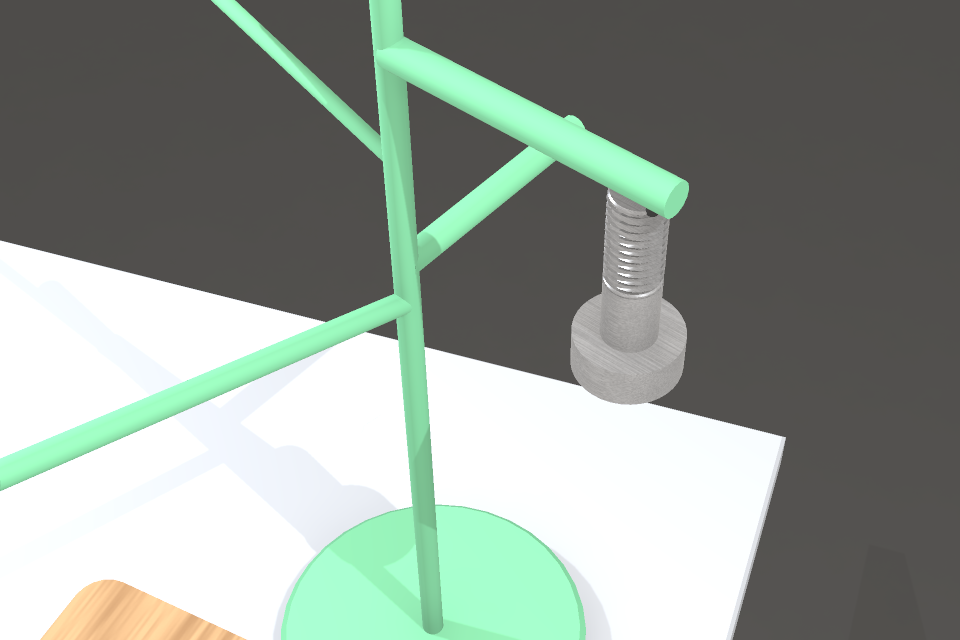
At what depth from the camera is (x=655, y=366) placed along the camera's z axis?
0.498m

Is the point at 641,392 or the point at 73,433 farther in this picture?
the point at 641,392

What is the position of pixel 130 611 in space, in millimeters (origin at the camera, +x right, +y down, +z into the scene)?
(-177, 147, 781)

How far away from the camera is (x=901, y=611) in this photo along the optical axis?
1621mm

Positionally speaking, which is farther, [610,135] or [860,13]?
[860,13]

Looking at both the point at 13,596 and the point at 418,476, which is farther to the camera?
the point at 13,596

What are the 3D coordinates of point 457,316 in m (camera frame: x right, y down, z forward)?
(-0.028, -0.004, 1.921)

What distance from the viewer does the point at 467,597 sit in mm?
766

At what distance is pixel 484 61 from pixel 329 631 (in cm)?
160.6

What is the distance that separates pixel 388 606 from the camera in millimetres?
764

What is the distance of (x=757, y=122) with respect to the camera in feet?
7.095

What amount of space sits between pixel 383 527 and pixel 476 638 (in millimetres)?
82

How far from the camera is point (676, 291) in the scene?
194.3cm

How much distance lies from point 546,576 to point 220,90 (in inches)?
62.37

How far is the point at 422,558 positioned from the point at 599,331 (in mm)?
232

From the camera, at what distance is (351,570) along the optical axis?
77.8 cm

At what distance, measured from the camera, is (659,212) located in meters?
0.446
